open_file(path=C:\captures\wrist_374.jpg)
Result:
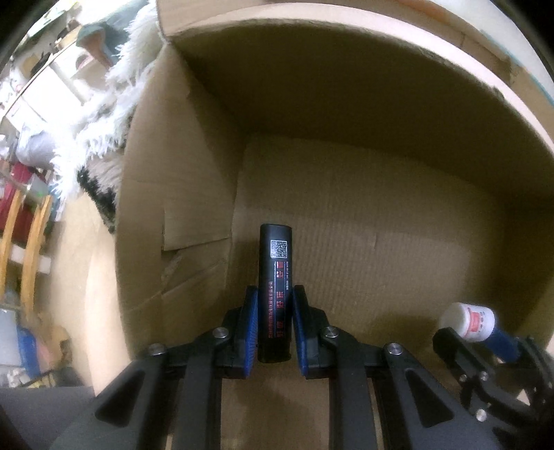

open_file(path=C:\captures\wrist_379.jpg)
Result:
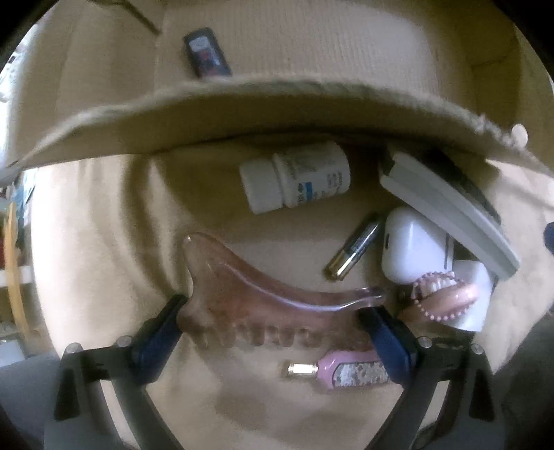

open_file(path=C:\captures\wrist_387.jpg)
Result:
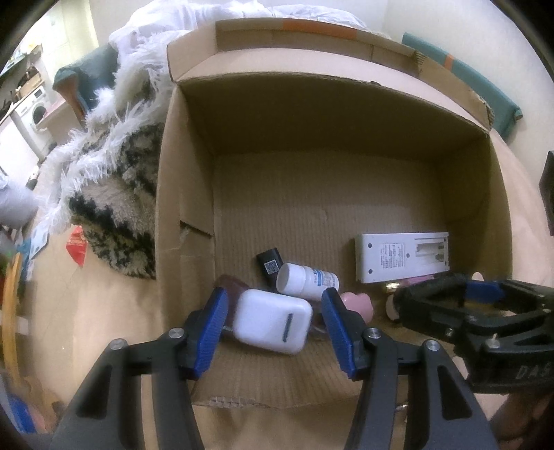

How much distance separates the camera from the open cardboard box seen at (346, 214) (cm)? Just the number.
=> 20.0
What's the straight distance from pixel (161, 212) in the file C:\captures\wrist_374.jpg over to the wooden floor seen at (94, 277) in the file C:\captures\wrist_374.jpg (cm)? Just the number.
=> 22.4
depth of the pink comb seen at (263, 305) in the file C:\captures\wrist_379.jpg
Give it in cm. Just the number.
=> 9.3
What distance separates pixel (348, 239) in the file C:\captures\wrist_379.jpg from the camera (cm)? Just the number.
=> 10.7
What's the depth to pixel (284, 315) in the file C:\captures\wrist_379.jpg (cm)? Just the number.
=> 9.4
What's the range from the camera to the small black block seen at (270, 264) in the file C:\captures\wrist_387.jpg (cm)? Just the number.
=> 18.1
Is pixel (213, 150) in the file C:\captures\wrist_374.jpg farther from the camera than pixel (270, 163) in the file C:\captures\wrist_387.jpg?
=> no
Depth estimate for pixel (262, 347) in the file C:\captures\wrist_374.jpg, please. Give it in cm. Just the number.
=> 11.0
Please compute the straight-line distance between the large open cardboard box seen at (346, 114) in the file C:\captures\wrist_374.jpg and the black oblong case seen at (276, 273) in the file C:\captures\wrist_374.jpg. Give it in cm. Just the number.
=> 9.4
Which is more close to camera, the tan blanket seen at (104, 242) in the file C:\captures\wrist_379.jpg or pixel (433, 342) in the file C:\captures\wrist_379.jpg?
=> pixel (433, 342) in the file C:\captures\wrist_379.jpg
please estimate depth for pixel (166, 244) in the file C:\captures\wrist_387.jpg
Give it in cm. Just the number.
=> 9.4
